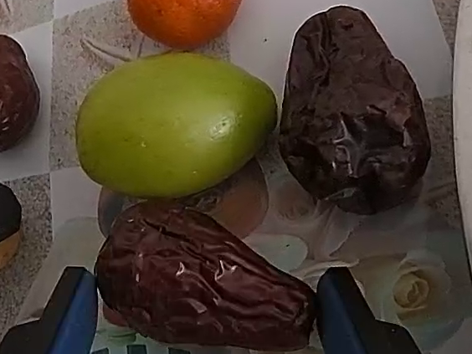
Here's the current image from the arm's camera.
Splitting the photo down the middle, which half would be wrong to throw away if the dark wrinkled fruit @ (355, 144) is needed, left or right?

Right.

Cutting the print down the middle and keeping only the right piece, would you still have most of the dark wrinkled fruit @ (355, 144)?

Yes.

